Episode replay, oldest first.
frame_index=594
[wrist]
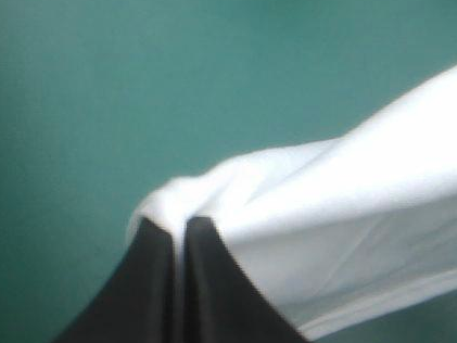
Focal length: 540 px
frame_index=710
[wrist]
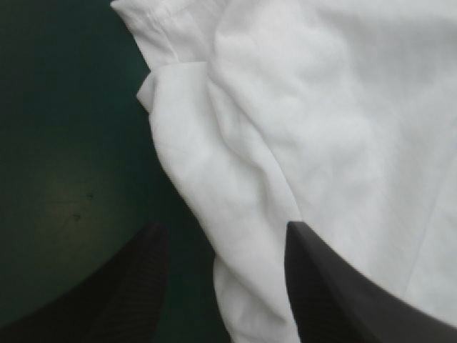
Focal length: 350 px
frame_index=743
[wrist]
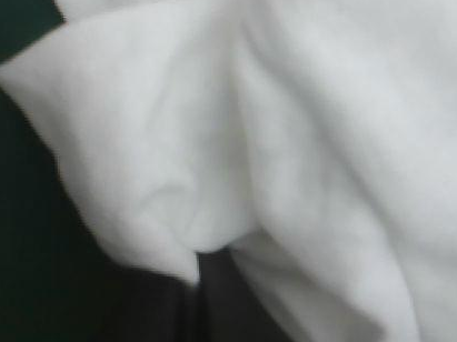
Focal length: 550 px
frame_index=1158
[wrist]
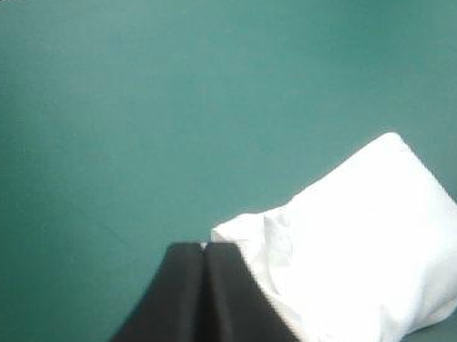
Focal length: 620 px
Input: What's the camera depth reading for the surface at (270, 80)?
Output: 60.2cm
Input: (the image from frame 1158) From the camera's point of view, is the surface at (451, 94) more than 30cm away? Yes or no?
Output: yes
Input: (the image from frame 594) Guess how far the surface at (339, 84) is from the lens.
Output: 56.0cm
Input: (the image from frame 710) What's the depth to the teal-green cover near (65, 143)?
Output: 21.3cm
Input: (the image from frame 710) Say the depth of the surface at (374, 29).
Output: 20.4cm
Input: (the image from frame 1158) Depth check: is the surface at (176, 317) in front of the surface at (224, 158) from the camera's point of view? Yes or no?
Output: yes
